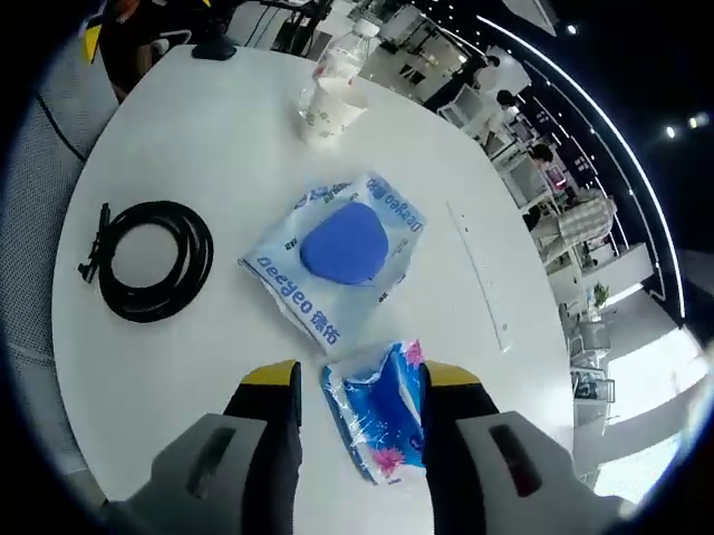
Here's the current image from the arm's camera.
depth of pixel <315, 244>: 0.214 m.
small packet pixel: <379, 418>
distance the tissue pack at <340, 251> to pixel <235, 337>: 0.124 m.
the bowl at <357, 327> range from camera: No bowl visible.
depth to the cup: 0.235 m.
